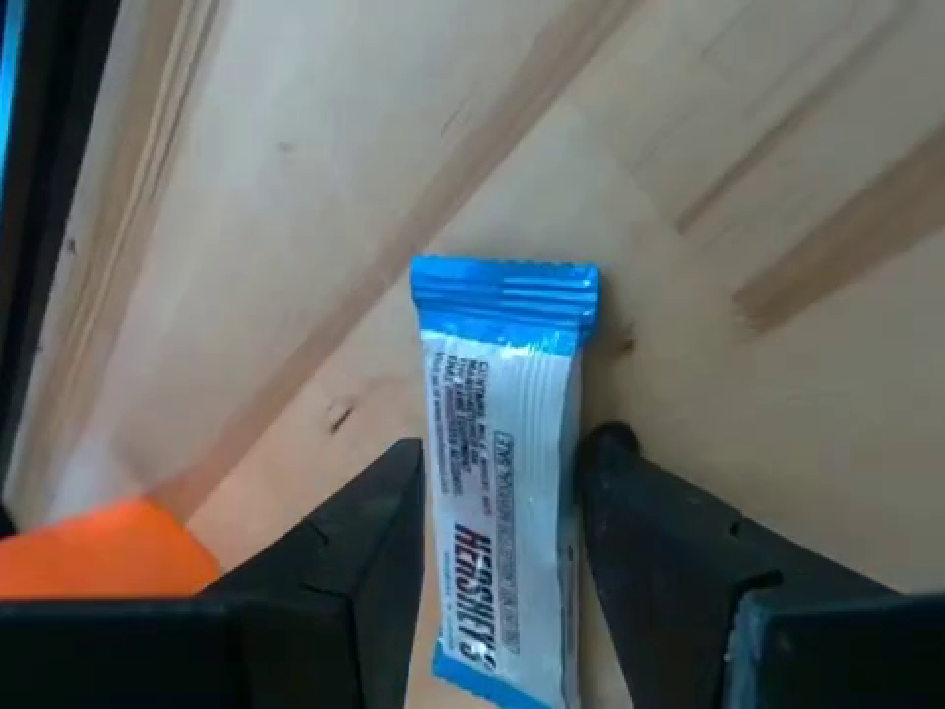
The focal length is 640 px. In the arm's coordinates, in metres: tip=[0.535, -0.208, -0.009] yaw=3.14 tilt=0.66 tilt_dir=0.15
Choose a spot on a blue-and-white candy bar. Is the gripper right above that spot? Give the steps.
Blue-and-white candy bar: at (499, 473)
Going straight down, the gripper lands at: (515, 464)
Error right in the picture: about 0.006 m (measured parallel to the ground, though from here the point appears left of the landing spot)
Error up in the picture: about 0.008 m
Picture right, in the arm's axes = (cos(yaw), sin(yaw)) = (cos(3.14), sin(3.14)) = (-1.000, 0.002)
Picture up, in the arm's axes = (-sin(yaw), cos(yaw)) = (-0.002, -1.000)
Move = error right * picture right + error up * picture up = 0.006 * (-1.000, 0.002) + 0.008 * (-0.002, -1.000) = (-0.006, -0.008) m
Goal = tip + move = (0.535, -0.208) + (-0.006, -0.008) = (0.529, -0.216) m
Distance to move = sqrt((-0.006)^2 + (-0.008)^2) = 0.010 m
Lined up (within 0.02 m)? 0.010 < 0.02, so yes
